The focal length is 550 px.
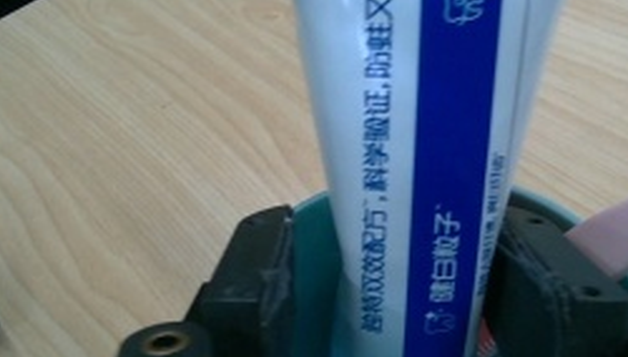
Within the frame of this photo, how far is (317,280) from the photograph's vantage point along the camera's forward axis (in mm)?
113

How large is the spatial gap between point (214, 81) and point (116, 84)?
0.06 meters

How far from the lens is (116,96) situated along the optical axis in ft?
1.06

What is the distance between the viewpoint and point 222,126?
0.953ft

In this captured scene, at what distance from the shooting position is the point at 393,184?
0.07 m

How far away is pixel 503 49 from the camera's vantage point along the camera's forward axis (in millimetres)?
63

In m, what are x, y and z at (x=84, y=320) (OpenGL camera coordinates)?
(-0.096, -0.059, -0.229)

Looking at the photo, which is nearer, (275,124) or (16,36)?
(275,124)

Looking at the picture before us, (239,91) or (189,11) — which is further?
(189,11)

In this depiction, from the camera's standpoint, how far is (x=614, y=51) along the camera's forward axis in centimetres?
27.9

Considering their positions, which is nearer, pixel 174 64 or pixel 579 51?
pixel 579 51

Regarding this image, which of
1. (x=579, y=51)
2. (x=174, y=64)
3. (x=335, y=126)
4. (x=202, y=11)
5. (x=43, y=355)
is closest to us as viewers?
(x=335, y=126)

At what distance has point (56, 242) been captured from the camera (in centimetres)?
25.9

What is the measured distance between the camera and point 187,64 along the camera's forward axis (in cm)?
33.1

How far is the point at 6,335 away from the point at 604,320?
0.784ft

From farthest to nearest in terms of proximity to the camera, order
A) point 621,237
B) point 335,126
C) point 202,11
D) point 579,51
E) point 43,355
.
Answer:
1. point 202,11
2. point 579,51
3. point 43,355
4. point 621,237
5. point 335,126

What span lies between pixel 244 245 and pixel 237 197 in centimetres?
17.2

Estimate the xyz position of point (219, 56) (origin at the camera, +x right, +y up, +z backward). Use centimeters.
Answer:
(-5.5, 7.1, -33.1)

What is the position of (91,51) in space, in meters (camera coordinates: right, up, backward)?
(-0.140, 0.079, -0.358)

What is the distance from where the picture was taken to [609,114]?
252 millimetres

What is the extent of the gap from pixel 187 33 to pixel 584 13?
0.23 m

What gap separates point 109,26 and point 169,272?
0.21 meters

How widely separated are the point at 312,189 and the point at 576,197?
0.12m
